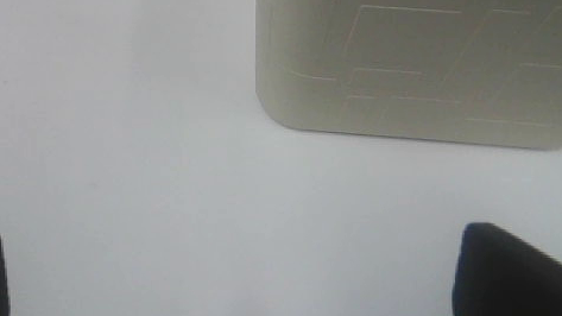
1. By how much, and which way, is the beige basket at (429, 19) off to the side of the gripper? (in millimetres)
right by 96 mm
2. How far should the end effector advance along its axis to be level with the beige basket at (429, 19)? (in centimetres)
16.7 cm
